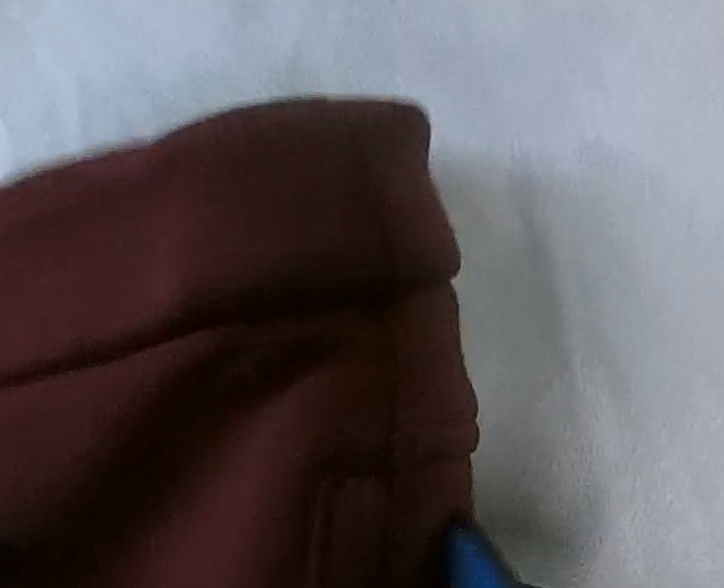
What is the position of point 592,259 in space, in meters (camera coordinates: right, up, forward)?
(0.048, 0.008, 0.123)

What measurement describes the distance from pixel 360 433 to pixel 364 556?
0.023 meters

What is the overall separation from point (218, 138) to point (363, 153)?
31 mm

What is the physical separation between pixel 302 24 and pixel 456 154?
0.173 ft

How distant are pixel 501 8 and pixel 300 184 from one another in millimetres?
69

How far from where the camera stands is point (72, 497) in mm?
106

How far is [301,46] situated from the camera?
5.79 inches

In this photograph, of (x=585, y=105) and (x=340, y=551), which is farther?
(x=585, y=105)

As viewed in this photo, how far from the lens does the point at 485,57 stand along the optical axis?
0.136m

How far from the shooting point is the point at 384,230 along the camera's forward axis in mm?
124

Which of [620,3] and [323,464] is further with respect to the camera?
[620,3]

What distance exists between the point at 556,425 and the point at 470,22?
0.302ft

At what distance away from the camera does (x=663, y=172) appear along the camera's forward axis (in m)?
0.124

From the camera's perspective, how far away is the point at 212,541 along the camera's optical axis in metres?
0.104

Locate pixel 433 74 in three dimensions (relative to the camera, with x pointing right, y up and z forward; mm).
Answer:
(18, 50, 138)

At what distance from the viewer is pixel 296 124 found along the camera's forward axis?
0.426 ft

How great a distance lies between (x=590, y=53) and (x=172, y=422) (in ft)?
0.402

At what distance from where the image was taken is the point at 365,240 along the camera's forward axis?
0.401 ft

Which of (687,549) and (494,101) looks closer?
(687,549)

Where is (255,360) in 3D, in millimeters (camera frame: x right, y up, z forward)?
(-20, -12, 114)

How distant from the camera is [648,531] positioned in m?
0.110
